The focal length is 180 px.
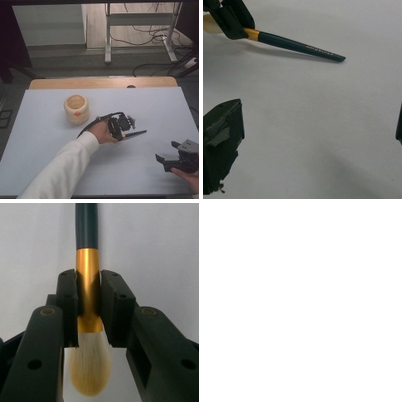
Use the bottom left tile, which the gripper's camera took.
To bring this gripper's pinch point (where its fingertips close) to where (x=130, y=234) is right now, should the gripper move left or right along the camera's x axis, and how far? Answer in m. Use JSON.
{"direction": "right", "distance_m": 0.028}

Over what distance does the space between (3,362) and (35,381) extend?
0.021m

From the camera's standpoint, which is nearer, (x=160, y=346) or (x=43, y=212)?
(x=160, y=346)

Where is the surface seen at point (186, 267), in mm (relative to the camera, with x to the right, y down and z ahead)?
(56, -23, 126)

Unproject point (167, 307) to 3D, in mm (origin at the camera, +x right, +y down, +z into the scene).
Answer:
(46, 4, 129)

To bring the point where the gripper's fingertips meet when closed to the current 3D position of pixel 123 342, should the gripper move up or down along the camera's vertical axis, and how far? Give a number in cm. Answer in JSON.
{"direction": "down", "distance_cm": 2.4}

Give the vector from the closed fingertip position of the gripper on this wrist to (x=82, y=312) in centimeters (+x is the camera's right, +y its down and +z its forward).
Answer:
(-0.1, 1.0, -0.8)

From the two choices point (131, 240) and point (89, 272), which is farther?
point (131, 240)

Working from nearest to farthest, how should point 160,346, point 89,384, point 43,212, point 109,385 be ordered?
point 160,346, point 89,384, point 43,212, point 109,385

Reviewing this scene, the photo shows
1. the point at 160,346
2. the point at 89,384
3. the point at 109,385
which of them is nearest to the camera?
the point at 160,346

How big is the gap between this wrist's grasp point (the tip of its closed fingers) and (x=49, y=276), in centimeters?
3.3

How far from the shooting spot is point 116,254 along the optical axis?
122 millimetres

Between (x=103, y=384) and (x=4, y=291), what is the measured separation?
0.296 ft

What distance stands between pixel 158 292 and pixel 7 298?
0.345 feet

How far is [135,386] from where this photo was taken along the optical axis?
13.6 centimetres

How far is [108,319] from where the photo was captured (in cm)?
9.1

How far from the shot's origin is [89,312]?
0.099 m

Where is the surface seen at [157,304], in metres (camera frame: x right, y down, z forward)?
(0.039, 0.001, 0.128)

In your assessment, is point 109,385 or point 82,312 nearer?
point 82,312

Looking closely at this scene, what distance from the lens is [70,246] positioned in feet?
0.391

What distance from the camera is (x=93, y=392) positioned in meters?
0.092

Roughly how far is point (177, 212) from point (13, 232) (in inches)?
4.24

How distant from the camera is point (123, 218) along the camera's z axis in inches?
4.67

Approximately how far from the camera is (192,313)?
13.0cm

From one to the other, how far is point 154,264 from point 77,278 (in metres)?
0.055

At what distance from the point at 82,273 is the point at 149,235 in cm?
5.5

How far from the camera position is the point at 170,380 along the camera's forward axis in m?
0.055
